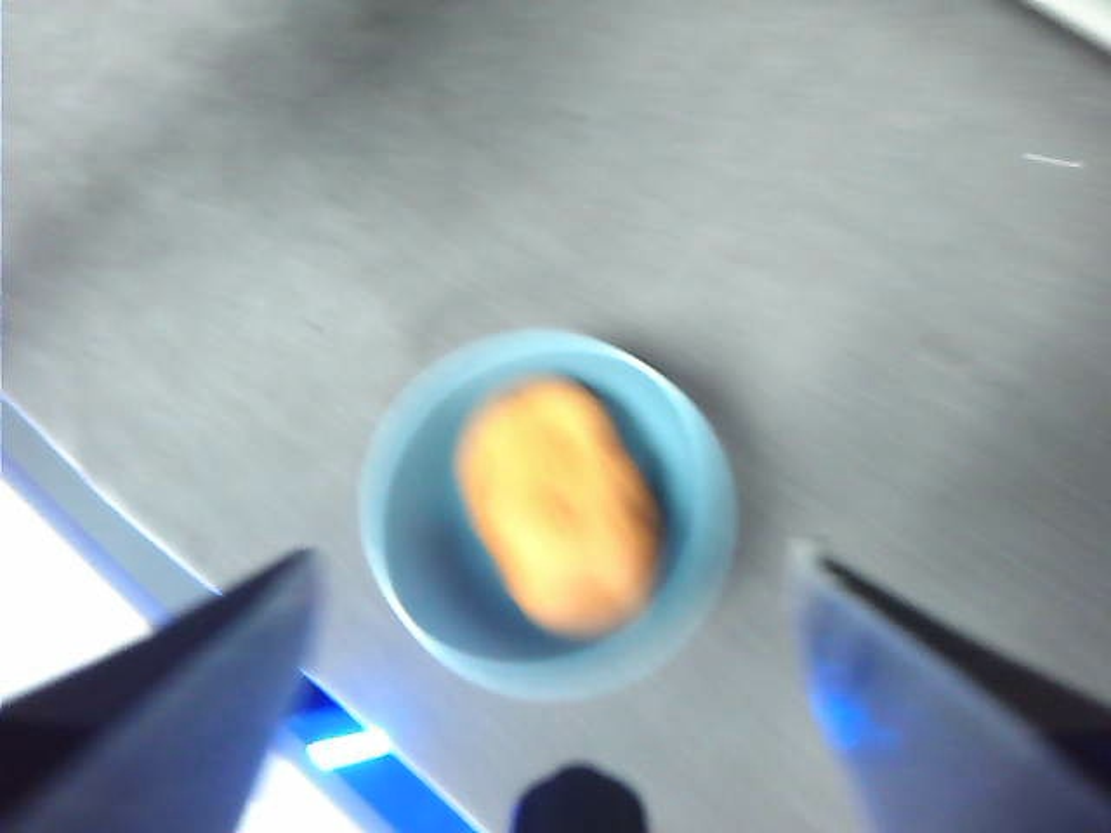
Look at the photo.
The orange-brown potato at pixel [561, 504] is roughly 59 millimetres across.
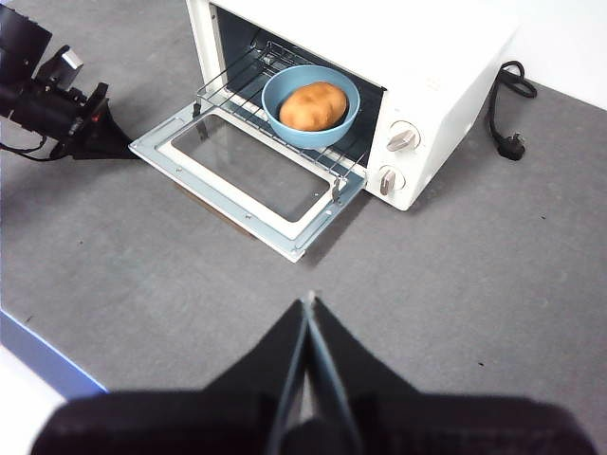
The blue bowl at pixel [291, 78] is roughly 119 millimetres across.
